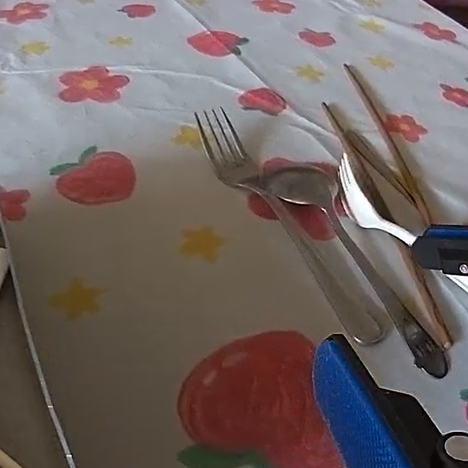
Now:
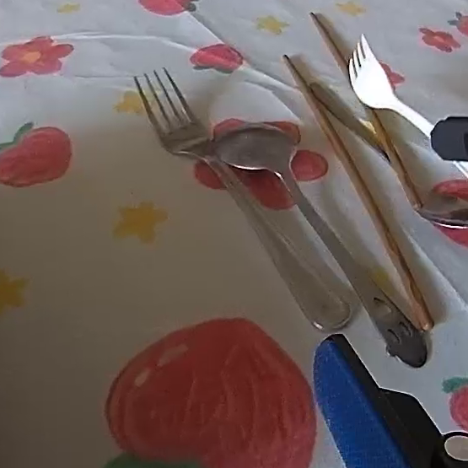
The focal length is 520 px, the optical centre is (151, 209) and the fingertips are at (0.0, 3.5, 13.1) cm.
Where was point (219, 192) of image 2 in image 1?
[271, 221]
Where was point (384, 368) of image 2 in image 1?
[407, 376]
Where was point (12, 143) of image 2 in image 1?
[77, 164]
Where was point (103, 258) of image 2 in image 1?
[170, 273]
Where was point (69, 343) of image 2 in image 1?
[143, 346]
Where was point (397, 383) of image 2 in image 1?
[405, 386]
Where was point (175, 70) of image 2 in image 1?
[229, 110]
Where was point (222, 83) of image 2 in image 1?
[269, 125]
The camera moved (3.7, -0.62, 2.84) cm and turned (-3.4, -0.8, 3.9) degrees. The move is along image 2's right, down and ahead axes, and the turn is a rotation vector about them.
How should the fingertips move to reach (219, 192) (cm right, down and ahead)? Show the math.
Match in image 1: (271, 221)
Lens distortion: small
Corrected for the turn = (271, 221) rotated by (3.4, 0.8, -3.9) degrees = (278, 182)
Shift in x = 278 - 219 = 59 px
Pixels from centre = 278 - 151 = 127 px
Depth = (focal length * move right - pixels from centre * move ahead) / shift = (520 * 3.7 - 127 * 2.84) / 59 = (1924 - 360.68) / 59 = 1563.32 / 59 = 26.5 cm
Right of the camera = (x - centre x) * depth / focal length = (219 - 151) * 26.5 / 520 = 3.5 cm
Down from the camera = (y - centre y) * depth / focal length = (192 - 209) * 26.5 / 520 = -0.9 cm
Offset = (right, down, depth) - fingertips = (3.5, -0.9, 26.5) - (0.0, 3.5, 13.1) = (3.5, -4.4, 13.4) cm
If I closed now, would that point be between the fingertips? no
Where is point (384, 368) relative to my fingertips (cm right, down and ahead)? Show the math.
Match in image 1: (407, 376)
Lens distortion: too large to triangulate
Depth by eye: about 18.9 cm
Right of the camera: about 9.4 cm
Down from the camera: about 6.4 cm
Offset = (right, down, depth) - fingertips = (9.4, 6.4, 18.9) - (0.0, 3.5, 13.1) = (9.4, 2.9, 5.8) cm
If I closed now, would that point be between the fingertips? no
